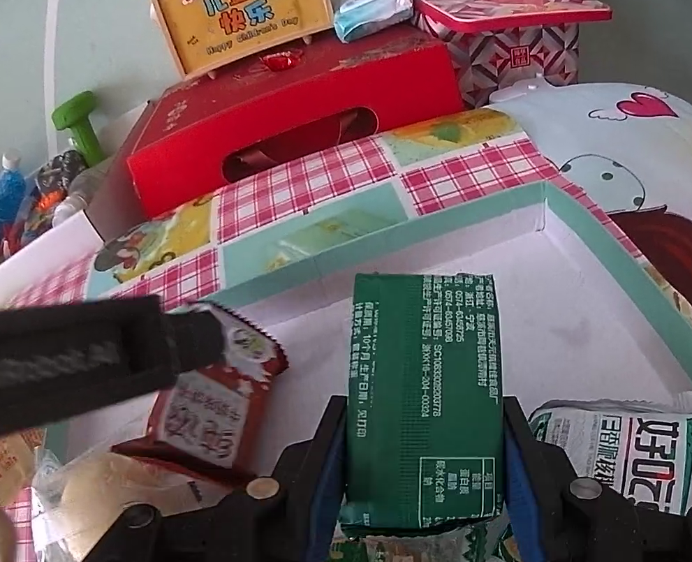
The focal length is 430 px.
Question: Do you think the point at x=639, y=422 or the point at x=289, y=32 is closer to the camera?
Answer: The point at x=639, y=422.

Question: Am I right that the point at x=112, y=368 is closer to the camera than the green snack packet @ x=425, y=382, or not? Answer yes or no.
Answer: Yes.

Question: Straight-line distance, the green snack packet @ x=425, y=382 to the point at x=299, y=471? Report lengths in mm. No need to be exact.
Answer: 38 mm.

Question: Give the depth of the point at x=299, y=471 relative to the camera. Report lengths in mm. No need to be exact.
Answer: 87 mm.

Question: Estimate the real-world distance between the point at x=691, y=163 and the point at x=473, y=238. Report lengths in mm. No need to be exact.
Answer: 168 mm.

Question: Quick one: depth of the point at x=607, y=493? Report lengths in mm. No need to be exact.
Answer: 65 mm.

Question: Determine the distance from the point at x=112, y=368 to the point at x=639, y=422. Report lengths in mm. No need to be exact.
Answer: 139 mm.

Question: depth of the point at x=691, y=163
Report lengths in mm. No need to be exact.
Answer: 205 mm.

